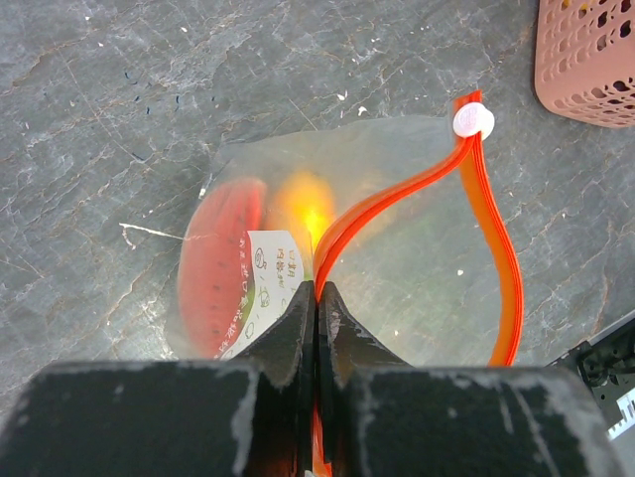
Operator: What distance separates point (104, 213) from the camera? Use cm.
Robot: 33.3
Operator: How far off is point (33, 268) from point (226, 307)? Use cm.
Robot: 16.1
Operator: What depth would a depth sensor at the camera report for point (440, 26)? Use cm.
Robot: 41.9
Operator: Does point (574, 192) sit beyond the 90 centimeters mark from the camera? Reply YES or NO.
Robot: NO
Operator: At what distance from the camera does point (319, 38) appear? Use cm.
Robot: 38.4
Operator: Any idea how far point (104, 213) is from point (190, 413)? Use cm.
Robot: 35.2
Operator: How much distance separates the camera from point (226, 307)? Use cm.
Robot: 35.0
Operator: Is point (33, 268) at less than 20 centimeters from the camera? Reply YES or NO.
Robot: NO
